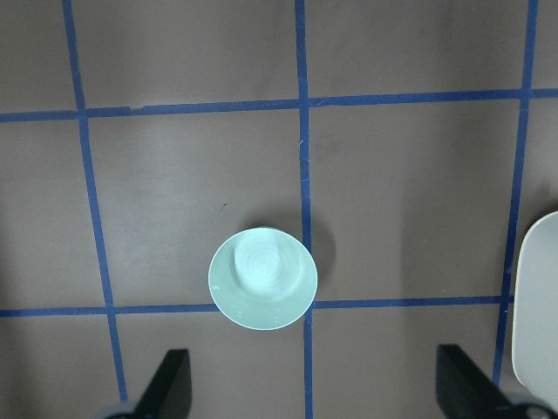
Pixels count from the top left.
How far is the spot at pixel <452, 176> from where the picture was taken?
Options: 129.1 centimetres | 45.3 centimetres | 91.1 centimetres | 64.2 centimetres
45.3 centimetres
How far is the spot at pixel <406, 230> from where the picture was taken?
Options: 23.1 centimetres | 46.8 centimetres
46.8 centimetres
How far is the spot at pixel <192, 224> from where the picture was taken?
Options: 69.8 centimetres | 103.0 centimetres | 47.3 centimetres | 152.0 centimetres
47.3 centimetres
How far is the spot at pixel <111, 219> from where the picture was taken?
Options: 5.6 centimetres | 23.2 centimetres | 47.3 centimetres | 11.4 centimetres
47.3 centimetres
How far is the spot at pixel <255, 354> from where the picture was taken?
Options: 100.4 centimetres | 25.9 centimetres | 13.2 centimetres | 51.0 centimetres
51.0 centimetres
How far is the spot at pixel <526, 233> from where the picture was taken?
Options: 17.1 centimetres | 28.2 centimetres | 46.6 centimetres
46.6 centimetres
